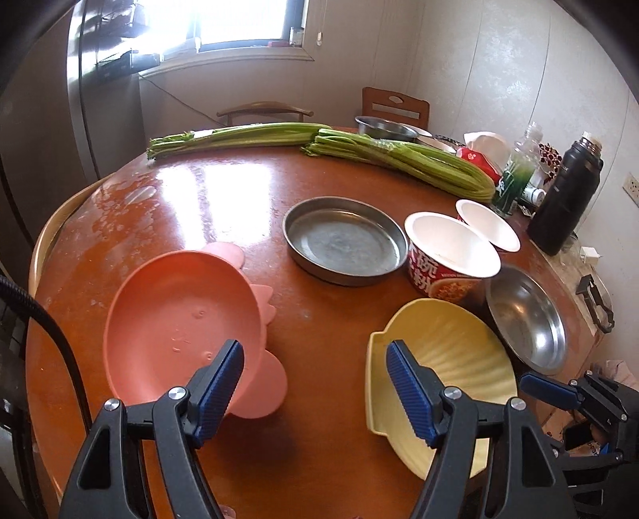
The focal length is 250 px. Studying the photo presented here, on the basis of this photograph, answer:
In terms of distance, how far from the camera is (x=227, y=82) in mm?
882

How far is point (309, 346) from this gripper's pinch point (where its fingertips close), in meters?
0.062

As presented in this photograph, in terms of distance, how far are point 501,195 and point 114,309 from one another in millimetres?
639

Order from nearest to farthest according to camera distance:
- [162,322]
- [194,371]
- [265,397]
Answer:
[265,397] < [194,371] < [162,322]

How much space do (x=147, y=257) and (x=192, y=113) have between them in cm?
119.1

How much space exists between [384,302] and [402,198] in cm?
22.7

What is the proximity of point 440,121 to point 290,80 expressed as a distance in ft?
2.734

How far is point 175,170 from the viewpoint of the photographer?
0.374 meters

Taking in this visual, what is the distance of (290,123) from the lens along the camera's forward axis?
1.479ft

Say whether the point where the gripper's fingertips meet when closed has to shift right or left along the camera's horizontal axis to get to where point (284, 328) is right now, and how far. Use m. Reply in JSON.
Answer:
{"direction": "left", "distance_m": 0.027}

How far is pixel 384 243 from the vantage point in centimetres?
28.4

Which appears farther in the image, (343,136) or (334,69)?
(334,69)

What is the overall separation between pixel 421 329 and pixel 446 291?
4.9cm

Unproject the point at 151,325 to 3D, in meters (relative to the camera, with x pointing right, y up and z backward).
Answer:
(-0.143, -0.040, -0.173)

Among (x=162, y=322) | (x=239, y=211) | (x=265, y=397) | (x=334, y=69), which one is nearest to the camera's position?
(x=265, y=397)

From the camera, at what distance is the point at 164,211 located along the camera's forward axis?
287 mm

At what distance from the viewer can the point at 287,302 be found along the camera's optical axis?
0.707ft

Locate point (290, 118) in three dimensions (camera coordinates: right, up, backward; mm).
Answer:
(-141, 856, -1101)

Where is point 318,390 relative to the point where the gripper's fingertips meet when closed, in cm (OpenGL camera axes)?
(0.1, -4.7, -3.6)

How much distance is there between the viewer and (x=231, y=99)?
960mm

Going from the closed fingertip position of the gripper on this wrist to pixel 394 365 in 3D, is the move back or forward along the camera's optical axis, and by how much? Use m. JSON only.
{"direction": "back", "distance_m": 0.027}

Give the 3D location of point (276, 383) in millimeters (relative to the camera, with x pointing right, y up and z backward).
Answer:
(-25, -65, -141)

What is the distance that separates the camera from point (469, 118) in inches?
32.11

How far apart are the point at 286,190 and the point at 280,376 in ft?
0.917

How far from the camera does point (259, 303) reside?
0.586 feet

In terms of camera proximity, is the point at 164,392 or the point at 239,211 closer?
the point at 164,392

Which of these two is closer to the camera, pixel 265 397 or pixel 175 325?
pixel 265 397
